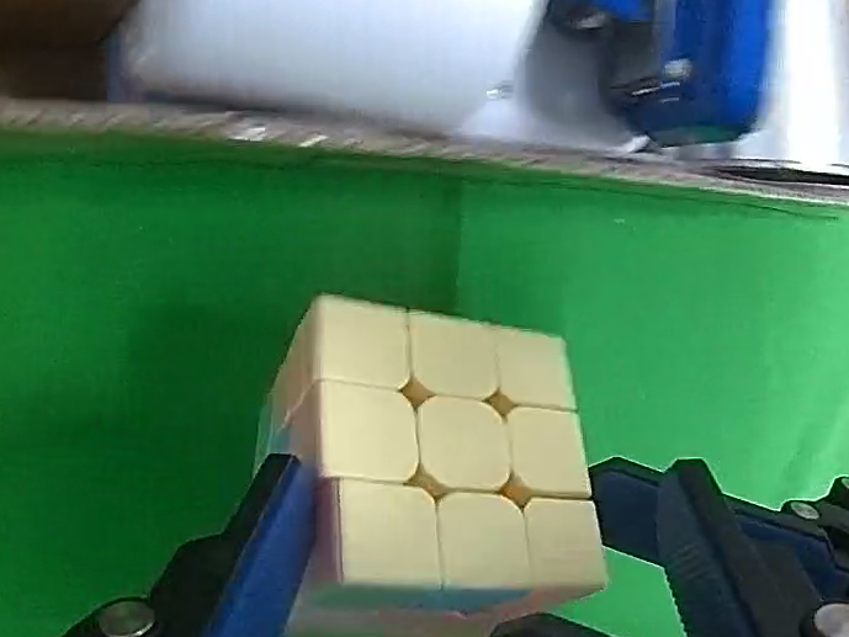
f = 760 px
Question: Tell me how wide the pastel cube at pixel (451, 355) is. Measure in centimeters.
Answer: 1.7

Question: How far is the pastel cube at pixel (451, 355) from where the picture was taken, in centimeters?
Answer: 14.1

